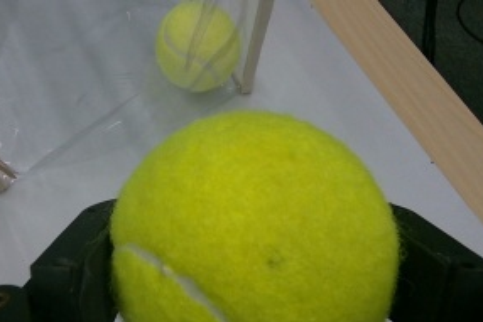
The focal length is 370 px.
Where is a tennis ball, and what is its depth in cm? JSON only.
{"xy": [252, 225], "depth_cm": 6.6}
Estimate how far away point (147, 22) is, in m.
0.350
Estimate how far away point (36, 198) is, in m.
0.280
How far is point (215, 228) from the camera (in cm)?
6.7
